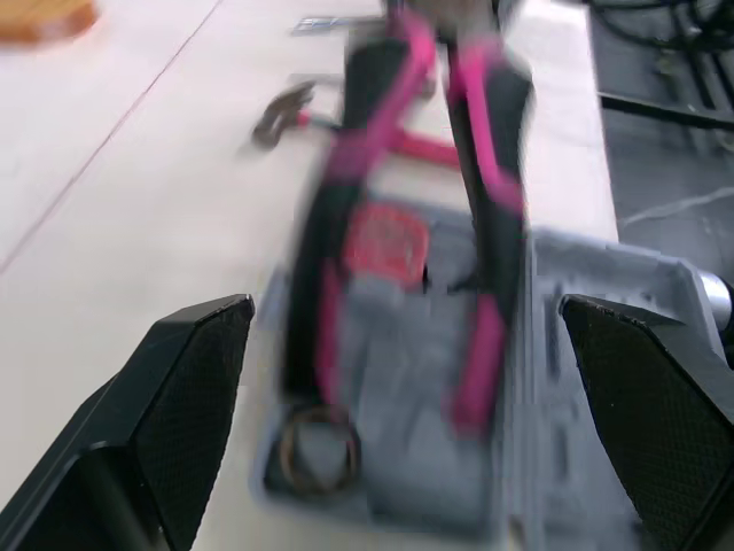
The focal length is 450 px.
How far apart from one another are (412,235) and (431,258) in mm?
24

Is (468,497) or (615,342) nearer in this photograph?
(615,342)

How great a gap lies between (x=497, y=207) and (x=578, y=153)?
32.4 centimetres

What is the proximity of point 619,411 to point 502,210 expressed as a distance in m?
0.051

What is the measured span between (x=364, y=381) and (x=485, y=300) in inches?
5.98

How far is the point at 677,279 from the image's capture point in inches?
11.87

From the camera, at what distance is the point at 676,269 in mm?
302

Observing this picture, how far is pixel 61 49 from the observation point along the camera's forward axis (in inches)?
16.20

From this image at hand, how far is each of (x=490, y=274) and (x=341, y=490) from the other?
0.150m

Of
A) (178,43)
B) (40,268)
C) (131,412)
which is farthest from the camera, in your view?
(178,43)

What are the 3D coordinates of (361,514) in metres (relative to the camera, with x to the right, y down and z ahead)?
(-0.002, 0.112, 0.205)

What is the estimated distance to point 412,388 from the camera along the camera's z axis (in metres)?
0.243

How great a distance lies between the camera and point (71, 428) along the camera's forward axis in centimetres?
5.8

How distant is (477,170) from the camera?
0.113 m

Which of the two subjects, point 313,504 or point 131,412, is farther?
point 313,504

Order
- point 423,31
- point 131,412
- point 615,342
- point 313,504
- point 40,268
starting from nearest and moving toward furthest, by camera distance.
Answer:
point 131,412
point 615,342
point 423,31
point 313,504
point 40,268

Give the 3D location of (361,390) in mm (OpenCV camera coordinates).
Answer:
(-2, 63, 239)

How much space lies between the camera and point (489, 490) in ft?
0.704

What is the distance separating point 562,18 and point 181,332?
59.4 centimetres

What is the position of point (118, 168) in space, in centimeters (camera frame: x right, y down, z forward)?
(-18.3, -7.6, 33.1)

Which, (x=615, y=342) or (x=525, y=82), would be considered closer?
(x=615, y=342)

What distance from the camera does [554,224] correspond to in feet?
1.084

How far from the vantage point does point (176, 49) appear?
422 mm
